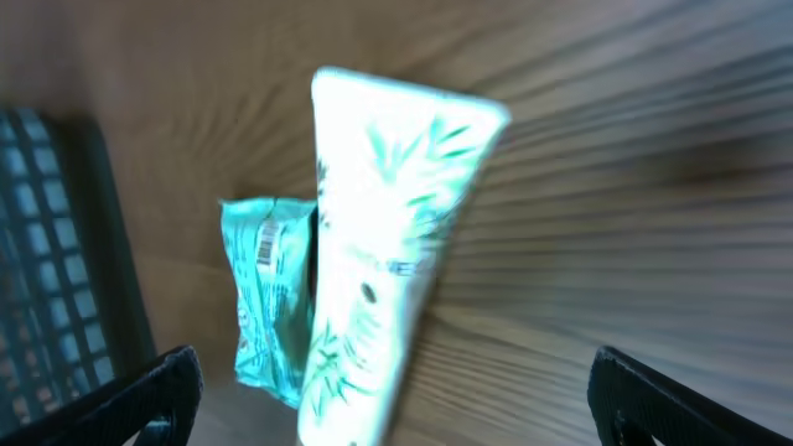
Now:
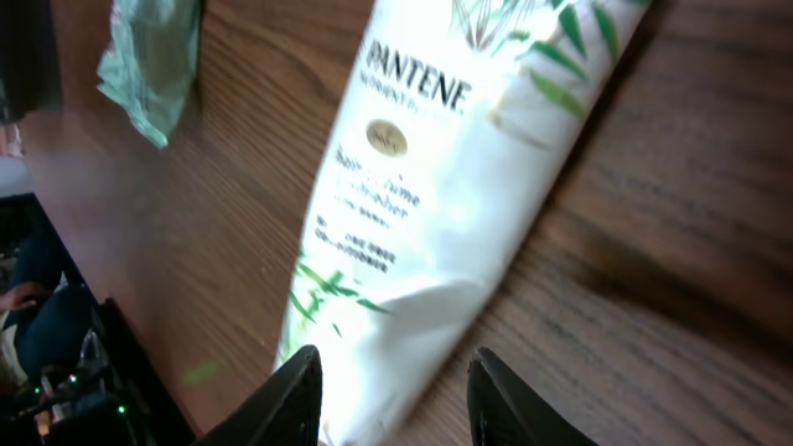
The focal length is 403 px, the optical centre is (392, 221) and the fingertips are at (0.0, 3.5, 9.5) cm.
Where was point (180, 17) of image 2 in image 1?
[300, 304]
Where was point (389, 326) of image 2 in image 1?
out of view
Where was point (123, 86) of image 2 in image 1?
[259, 371]
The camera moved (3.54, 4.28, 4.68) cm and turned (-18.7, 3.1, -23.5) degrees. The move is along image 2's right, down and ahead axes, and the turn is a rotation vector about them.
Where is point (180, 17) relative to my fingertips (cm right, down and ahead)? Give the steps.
In image 1: (300, 304)
Lens distortion: small
With the camera's turn undone = (300, 304) rotated by (18.7, -3.1, 23.5) degrees = (278, 126)
Shift in y = 126 - 17 = 109 px
Pixels from centre = 126 - 221 = -95 px
Depth = (focal length × move down - pixels from centre × move ahead) / shift = (403 × 4.28 - (-95) × 4.68) / 109 = (1724.84 - (-444.6)) / 109 = 2169.44 / 109 = 19.9 cm
Right of the camera ≈ -10.7 cm
Down from the camera ≈ -10.2 cm
Offset = (right, down, depth) - fingertips = (-10.7, -10.2, 19.9) - (0.0, 3.5, 9.5) = (-10.7, -13.7, 10.4) cm
Between the fingers? no
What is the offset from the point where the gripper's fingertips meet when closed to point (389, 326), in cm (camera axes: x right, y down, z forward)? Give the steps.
In image 1: out of view, so can't triangulate
Depth ≈ 11.8 cm
Right of the camera = (x - centre x) × depth / focal length = (389 - 392) × 11.8 / 403 = -0.1 cm
Down from the camera = (y - centre y) × depth / focal length = (326 - 221) × 11.8 / 403 = 3.1 cm
Offset = (right, down, depth) - fingertips = (-0.1, 3.1, 11.8) - (0.0, 3.5, 9.5) = (-0.1, -0.4, 2.3) cm
Between the fingers? no
